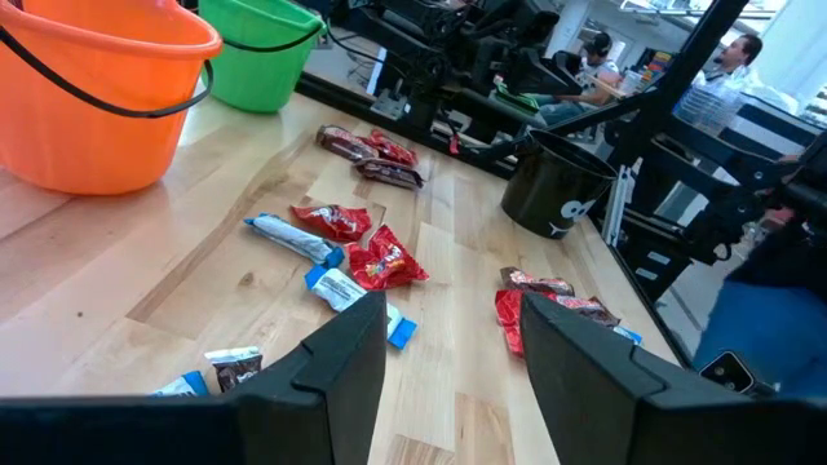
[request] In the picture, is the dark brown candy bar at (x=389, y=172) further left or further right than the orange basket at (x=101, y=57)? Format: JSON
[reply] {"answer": "right"}
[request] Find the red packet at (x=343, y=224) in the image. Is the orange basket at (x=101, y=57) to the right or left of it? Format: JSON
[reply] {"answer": "left"}
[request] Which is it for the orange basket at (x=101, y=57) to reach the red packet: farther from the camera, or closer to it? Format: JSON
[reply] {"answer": "farther"}
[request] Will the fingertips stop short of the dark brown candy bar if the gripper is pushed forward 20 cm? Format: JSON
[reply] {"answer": true}
